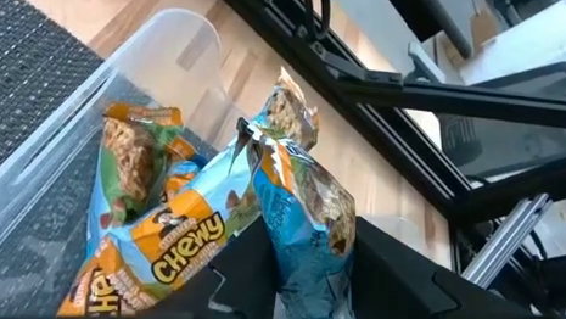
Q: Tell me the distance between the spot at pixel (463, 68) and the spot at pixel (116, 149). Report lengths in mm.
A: 4272mm
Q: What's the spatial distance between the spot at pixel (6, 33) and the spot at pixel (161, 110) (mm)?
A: 82mm
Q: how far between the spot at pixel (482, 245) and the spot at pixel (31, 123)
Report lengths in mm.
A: 460mm
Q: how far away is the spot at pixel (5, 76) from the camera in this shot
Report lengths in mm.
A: 181mm
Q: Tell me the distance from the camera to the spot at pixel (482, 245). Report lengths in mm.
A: 457mm
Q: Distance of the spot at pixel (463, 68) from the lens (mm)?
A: 3923mm
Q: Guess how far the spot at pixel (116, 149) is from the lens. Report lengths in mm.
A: 180mm
